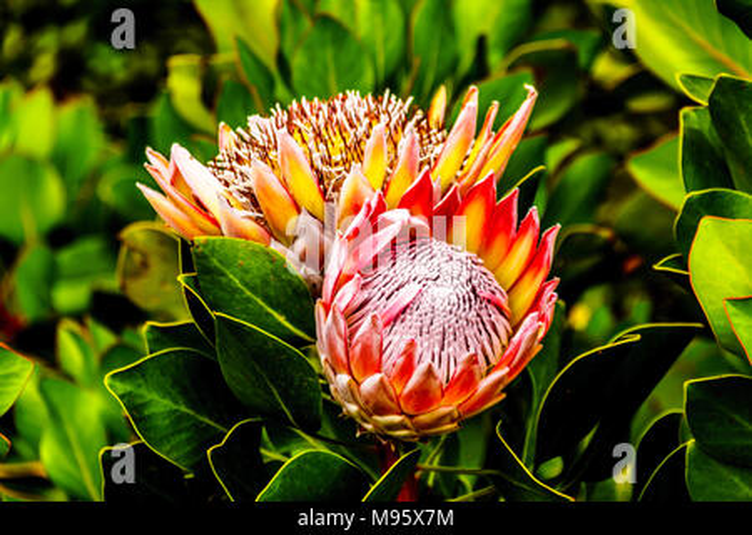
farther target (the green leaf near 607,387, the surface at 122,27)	the surface at 122,27
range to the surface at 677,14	65 cm
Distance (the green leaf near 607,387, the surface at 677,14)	22 cm
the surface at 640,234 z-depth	68 cm
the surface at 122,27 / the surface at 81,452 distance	24 cm
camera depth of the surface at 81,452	69 cm
